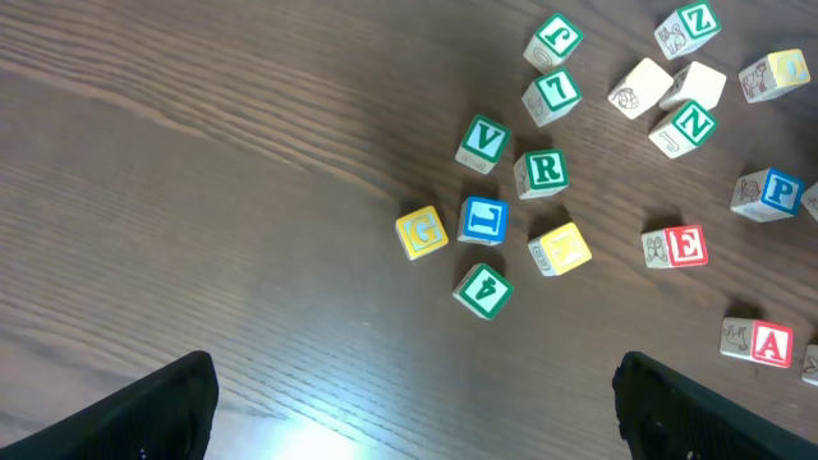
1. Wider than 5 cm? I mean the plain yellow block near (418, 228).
nope
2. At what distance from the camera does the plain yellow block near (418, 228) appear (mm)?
303 mm
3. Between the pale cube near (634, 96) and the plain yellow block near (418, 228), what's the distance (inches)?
8.1 in
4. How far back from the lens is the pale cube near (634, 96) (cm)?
33.2 cm
